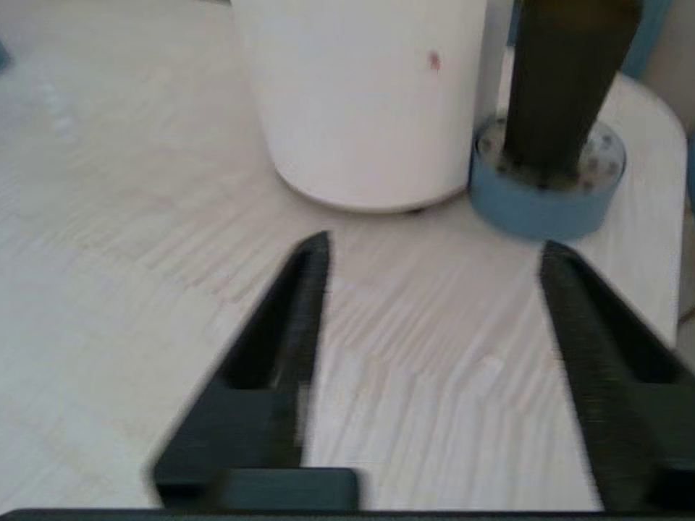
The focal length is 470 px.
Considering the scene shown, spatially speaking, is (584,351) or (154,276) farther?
(154,276)

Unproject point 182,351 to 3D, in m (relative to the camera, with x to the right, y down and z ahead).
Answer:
(-0.115, 0.064, 0.345)

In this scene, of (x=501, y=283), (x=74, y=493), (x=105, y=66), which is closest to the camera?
(x=74, y=493)

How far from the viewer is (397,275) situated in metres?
0.372

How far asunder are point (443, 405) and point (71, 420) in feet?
0.780

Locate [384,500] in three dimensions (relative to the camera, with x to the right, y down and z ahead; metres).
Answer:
(0.021, 0.134, 0.260)

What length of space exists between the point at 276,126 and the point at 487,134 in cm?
17.5

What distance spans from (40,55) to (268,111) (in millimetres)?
538

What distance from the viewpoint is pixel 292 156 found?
15.39 inches

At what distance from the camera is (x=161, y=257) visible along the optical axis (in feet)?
1.357

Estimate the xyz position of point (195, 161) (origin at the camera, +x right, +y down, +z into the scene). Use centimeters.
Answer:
(-15.5, -10.2, 50.7)

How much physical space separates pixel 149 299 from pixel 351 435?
7.76 inches

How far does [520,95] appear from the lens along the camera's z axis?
12.86 inches

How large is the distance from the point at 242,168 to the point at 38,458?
296 mm

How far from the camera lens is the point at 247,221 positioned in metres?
0.435

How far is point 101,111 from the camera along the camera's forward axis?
59.6 cm

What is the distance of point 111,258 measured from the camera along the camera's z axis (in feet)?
1.373

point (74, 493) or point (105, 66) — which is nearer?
point (74, 493)

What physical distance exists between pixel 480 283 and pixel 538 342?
6.4 cm

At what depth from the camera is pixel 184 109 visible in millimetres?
583

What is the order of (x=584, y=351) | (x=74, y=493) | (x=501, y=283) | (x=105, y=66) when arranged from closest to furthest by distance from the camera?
1. (x=584, y=351)
2. (x=74, y=493)
3. (x=501, y=283)
4. (x=105, y=66)

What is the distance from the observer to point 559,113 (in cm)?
31.6

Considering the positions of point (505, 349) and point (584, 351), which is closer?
point (584, 351)
